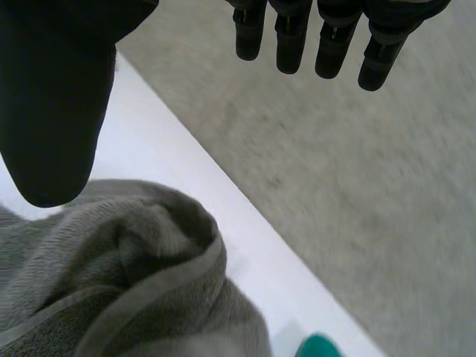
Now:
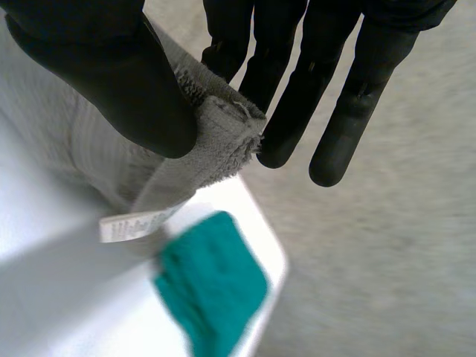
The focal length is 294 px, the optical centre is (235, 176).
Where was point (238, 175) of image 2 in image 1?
[308, 269]
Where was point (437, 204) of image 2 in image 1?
out of view
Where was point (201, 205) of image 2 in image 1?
[286, 331]
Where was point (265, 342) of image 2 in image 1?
out of view
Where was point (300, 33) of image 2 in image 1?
[349, 97]
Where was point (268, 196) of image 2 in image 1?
[352, 290]
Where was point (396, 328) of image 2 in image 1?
out of view
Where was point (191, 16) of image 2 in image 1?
[223, 106]
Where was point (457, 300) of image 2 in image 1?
out of view
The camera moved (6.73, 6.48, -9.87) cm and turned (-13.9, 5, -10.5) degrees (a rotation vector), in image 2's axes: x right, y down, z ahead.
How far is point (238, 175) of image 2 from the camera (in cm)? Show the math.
In image 1: (308, 269)
Lens distortion: small
With the camera's turn undone = (308, 269) rotated by (13.9, -5, 10.5) degrees = (268, 203)
Parallax in x = 268 - 238 = 30 px
Pixels from centre = 268 - 235 = 33 px
Depth = (focal length × move right - pixels from centre × move ahead) / parallax = (294 × 6.73 - 33 × (-9.87)) / 30 = (1978.62 - (-325.71)) / 30 = 2304.33 / 30 = 76.8 cm
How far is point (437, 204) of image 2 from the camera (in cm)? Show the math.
In image 1: out of view, so can't triangulate
Depth by eye ≈ 60.6 cm
